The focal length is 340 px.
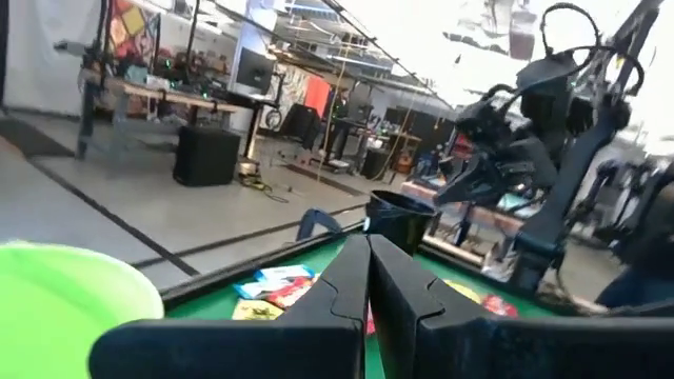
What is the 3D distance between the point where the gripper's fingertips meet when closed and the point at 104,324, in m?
0.228

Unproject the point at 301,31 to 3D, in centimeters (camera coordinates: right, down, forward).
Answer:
(-57.5, -248.1, 521.7)

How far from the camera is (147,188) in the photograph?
3166 millimetres

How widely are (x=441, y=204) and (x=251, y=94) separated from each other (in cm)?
433.7

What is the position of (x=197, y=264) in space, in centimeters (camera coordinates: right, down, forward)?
(-88.6, 45.0, 212.7)

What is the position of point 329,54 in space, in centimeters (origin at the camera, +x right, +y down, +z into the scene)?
(-15.7, -216.0, 531.2)

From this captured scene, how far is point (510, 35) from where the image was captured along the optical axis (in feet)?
14.789

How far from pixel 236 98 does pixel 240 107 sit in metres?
0.188

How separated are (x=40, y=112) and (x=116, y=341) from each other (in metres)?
5.624

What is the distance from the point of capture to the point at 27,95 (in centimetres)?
402.0

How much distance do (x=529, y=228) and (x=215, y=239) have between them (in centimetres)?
229.0

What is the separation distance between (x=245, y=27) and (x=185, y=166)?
235.4 centimetres

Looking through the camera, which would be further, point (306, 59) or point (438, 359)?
point (306, 59)

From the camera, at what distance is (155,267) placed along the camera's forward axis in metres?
1.982

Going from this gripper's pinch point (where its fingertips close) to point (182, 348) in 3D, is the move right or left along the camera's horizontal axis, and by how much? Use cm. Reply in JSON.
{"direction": "left", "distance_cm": 2.6}

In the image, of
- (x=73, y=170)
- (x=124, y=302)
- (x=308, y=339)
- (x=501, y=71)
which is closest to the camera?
(x=308, y=339)

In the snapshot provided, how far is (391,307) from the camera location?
76 millimetres

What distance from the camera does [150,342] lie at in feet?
0.115

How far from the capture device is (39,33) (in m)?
3.939

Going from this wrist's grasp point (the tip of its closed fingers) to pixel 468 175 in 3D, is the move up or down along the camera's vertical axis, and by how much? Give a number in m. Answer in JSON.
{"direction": "up", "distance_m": 0.041}

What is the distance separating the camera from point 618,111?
60.1 centimetres

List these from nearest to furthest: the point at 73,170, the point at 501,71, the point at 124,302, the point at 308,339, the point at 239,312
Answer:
the point at 308,339 < the point at 124,302 < the point at 239,312 < the point at 73,170 < the point at 501,71

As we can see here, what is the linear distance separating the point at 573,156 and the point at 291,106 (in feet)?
15.739

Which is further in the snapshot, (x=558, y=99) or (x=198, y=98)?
(x=198, y=98)

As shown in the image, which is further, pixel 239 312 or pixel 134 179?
pixel 134 179

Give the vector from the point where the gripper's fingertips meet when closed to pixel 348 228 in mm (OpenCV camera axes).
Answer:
(10, 62, 660)

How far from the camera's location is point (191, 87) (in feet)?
11.966
